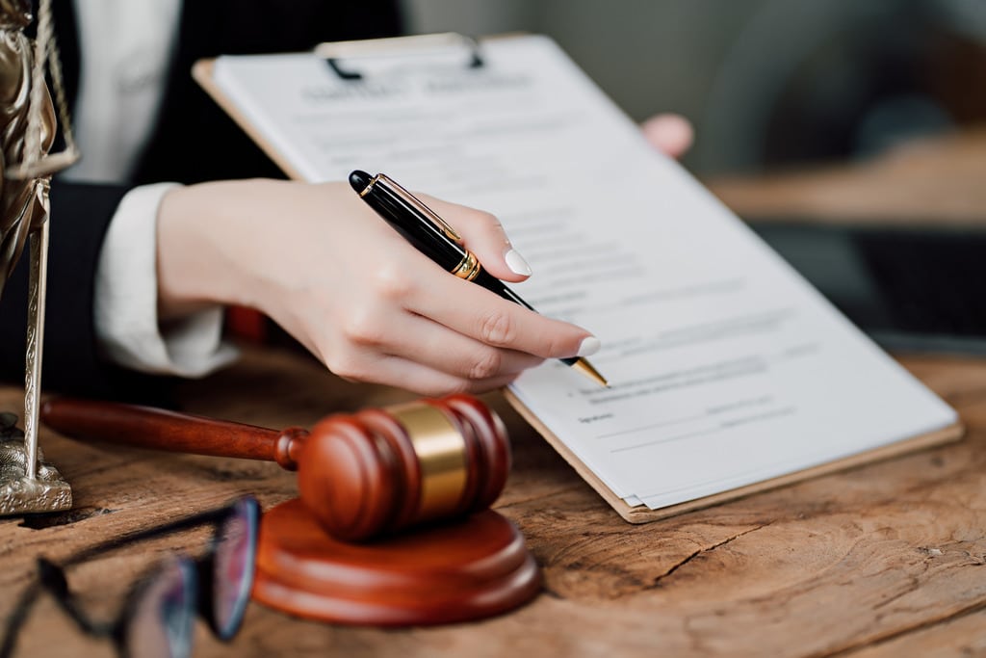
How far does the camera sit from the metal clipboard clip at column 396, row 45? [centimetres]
73

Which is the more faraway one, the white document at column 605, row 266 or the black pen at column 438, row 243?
white document

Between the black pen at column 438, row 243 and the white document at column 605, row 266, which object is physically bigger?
white document

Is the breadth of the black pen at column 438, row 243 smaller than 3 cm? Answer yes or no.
Yes

